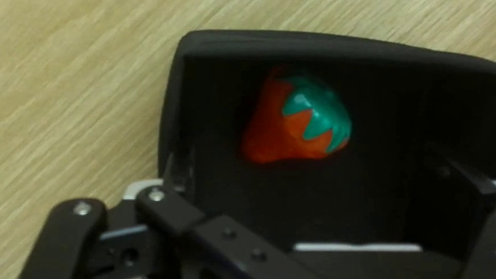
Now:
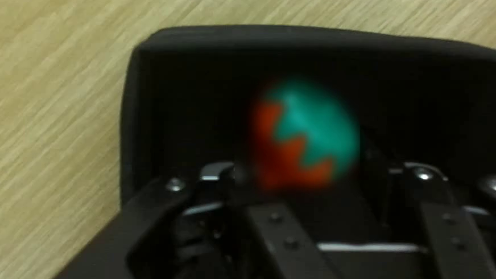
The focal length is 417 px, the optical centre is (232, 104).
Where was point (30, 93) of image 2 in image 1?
[60, 91]
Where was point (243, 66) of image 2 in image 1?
[261, 69]
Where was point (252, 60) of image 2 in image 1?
[270, 64]
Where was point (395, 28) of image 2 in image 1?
[402, 35]
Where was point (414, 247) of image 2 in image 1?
on the gripper
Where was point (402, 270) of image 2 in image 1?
on the gripper
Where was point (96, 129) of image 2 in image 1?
[121, 125]
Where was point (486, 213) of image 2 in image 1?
on the gripper
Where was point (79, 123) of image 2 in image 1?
[106, 120]
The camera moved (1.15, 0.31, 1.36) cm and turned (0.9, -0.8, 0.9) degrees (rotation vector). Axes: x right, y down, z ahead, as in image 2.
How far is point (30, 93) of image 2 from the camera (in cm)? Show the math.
Match in image 1: (60, 91)
Lens distortion: small
With the camera's turn undone = (60, 91) rotated by (-0.9, 0.8, -0.9) degrees = (67, 100)
Shift in x = 67 - 30 = 37 px
Pixels from centre = 67 - 232 = -165 px
Depth = (focal length * move right - pixels from centre * move ahead) / shift = (417 * 1.15 - (-165) * 1.36) / 37 = (479.55 - (-224.4)) / 37 = 703.95 / 37 = 19.0 cm
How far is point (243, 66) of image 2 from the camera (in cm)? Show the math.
Match in image 1: (261, 69)
Lens distortion: small
With the camera's turn undone = (261, 69) rotated by (-0.9, 0.8, -0.9) degrees = (266, 75)
Shift in x = 266 - 243 = 23 px
Pixels from centre = 266 - 232 = 34 px
Depth = (focal length * move right - pixels from centre * move ahead) / shift = (417 * 1.15 - 34 * 1.36) / 23 = (479.55 - 46.24) / 23 = 433.31 / 23 = 18.8 cm
